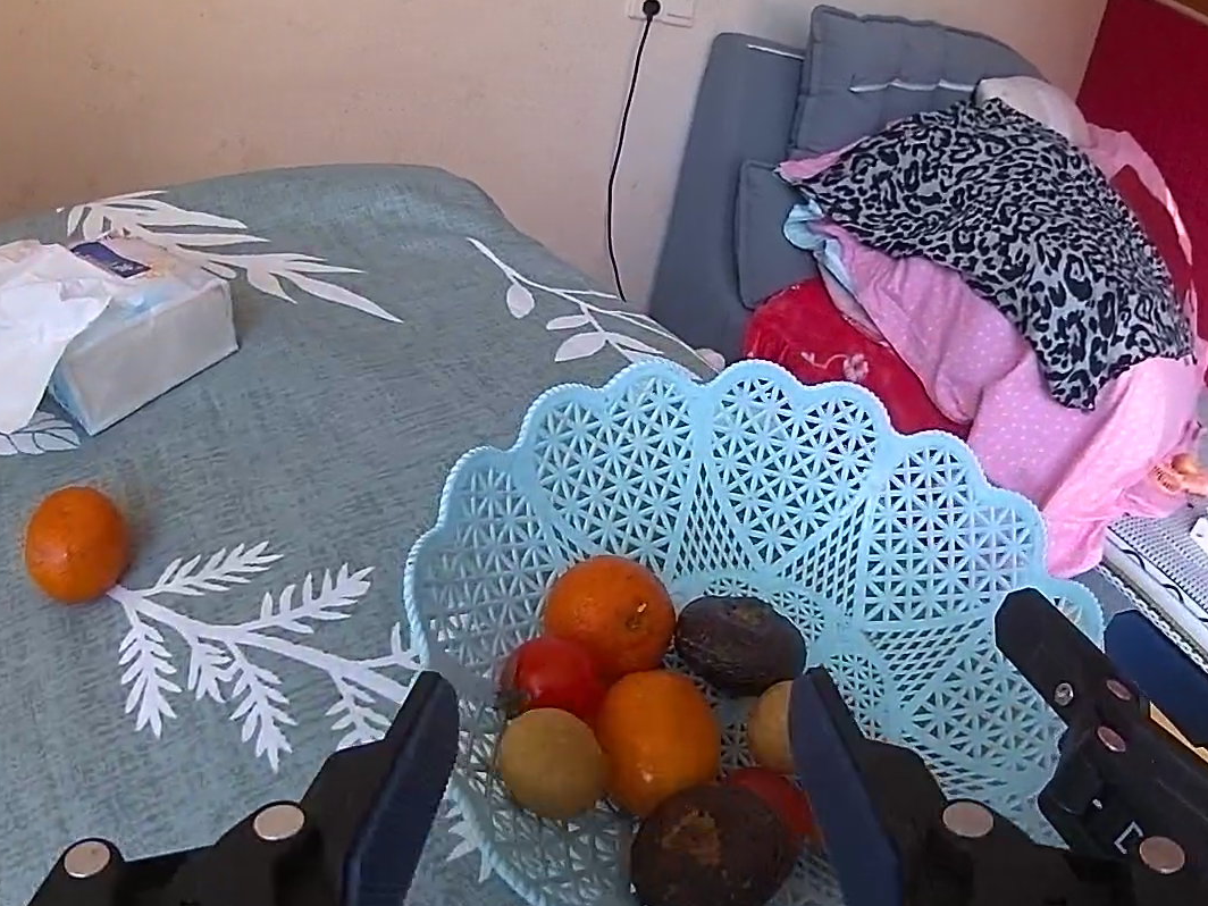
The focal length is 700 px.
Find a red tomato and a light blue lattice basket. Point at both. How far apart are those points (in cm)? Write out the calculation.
Red tomato: at (554, 676), depth ≈ 17.9 cm
Light blue lattice basket: at (858, 503), depth ≈ 26.2 cm
Gap in the image plane ≈ 11.8 cm
Depth gap = 26.2 - 17.9 = 8.3 cm
Distance = √(gap in the image plane² + depth gap²) = √(11.8² + 8.3²) = 14.4 cm
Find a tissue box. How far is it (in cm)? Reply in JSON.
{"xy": [120, 344], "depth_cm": 23.5}
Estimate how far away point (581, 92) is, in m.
1.230
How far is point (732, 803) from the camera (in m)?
0.155
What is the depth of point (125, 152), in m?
0.771
